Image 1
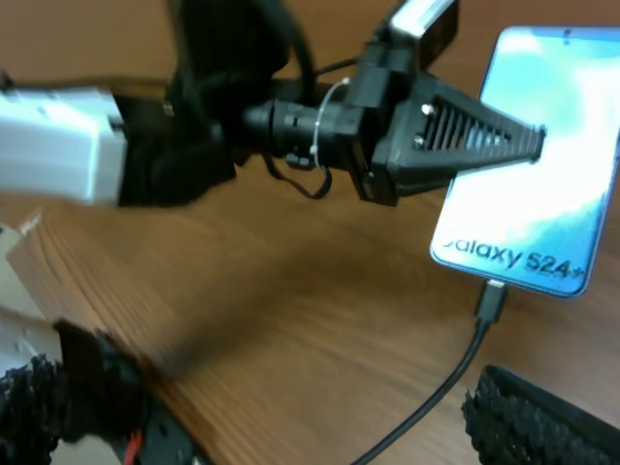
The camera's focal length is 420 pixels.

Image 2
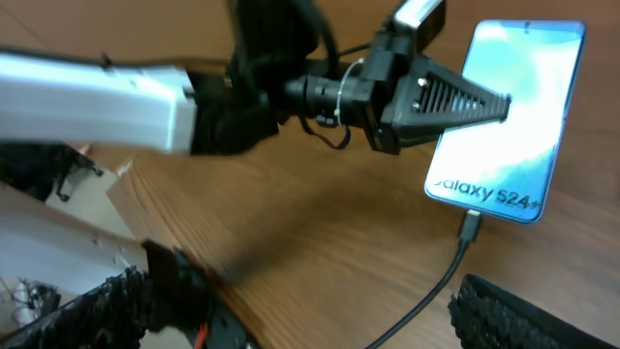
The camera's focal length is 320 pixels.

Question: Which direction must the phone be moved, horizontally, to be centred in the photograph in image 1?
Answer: left

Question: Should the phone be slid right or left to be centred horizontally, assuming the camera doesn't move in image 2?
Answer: left

